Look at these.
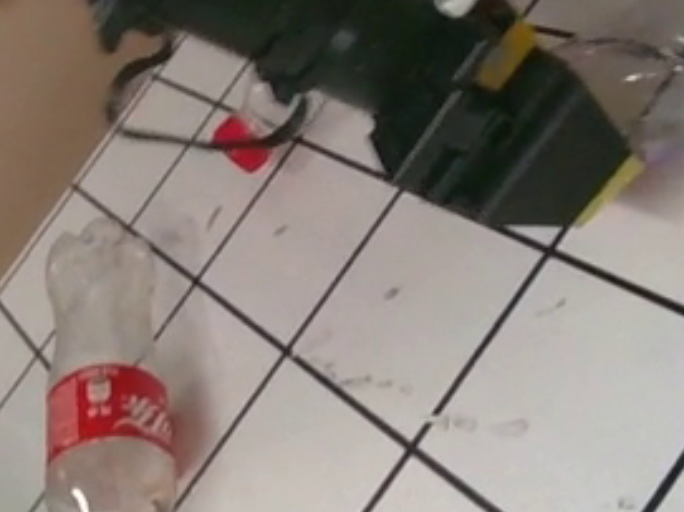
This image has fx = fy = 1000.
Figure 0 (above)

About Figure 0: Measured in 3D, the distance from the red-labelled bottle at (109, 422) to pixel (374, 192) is 6.8 in.
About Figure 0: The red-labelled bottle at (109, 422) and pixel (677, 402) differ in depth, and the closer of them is pixel (677, 402).
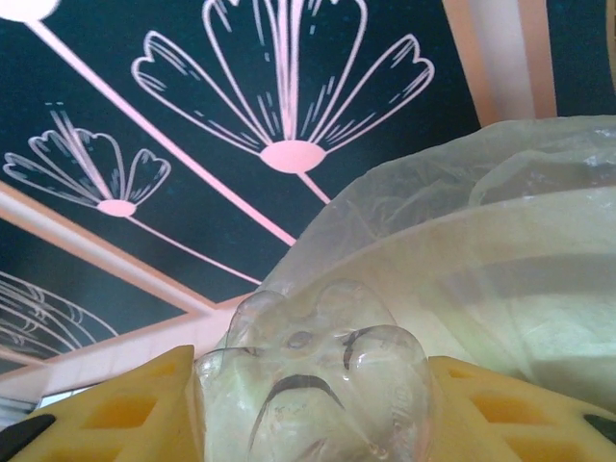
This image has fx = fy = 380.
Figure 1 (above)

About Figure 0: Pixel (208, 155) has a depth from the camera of 24.7 in.
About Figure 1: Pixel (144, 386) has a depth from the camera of 2.9 in.
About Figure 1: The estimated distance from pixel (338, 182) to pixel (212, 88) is 4.3 in.
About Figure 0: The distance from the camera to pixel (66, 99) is 30.5 in.
